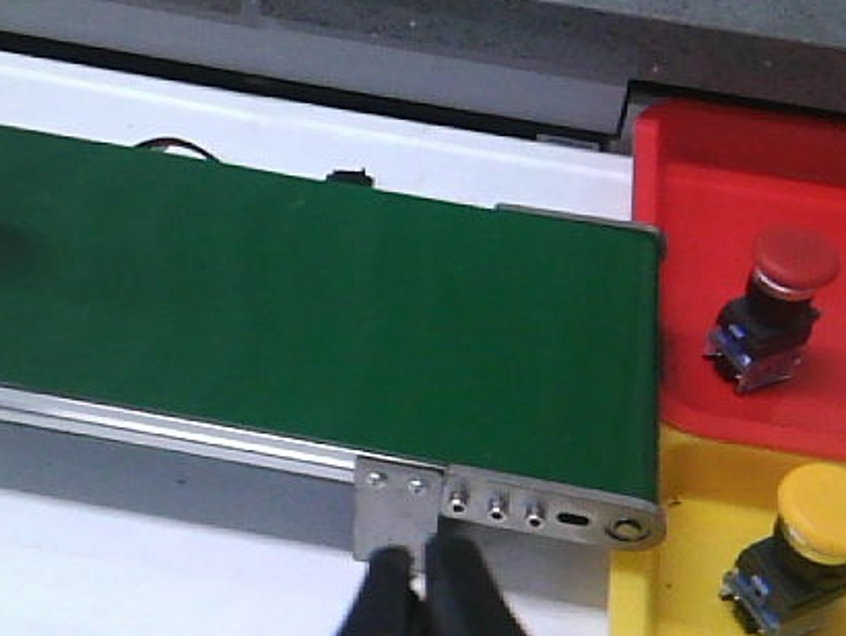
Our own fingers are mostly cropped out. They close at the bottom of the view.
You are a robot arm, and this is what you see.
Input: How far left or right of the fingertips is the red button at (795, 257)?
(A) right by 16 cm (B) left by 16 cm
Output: (A) right by 16 cm
